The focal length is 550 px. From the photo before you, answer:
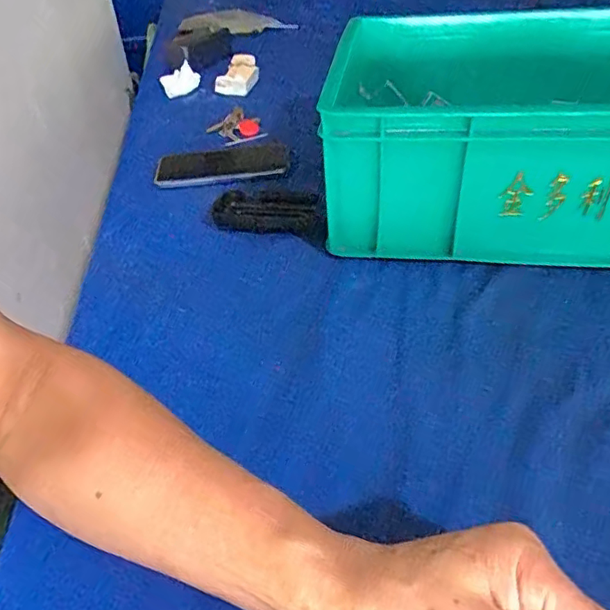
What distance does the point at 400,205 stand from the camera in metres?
0.49

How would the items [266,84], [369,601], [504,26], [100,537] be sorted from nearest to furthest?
[369,601], [100,537], [504,26], [266,84]

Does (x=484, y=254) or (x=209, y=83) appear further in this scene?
(x=209, y=83)

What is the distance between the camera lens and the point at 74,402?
1.041 feet

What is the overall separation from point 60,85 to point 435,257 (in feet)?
4.62

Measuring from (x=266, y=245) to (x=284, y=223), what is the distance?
0.101 feet

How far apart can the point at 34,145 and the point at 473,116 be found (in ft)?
4.32

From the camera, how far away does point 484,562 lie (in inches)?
9.02

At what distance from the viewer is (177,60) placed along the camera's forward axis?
958 millimetres

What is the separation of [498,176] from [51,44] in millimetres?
1518

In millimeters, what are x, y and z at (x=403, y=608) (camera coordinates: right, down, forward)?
(39, 120, 224)

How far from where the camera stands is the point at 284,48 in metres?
1.21

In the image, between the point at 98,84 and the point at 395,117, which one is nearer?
the point at 395,117

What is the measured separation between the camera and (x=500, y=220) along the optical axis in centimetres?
48.4

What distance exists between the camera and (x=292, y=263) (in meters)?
0.57

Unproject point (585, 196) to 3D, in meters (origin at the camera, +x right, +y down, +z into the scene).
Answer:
(0.227, -0.088, 0.452)

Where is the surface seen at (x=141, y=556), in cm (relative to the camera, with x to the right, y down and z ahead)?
(-8.8, 13.4, 29.6)

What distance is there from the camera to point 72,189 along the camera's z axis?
55.57 inches

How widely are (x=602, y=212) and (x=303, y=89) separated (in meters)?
0.92

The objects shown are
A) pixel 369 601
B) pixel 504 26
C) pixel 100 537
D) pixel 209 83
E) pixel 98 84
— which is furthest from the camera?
pixel 98 84

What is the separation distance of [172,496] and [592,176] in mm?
386

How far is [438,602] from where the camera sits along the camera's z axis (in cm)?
22.1

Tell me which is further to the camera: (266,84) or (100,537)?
(266,84)
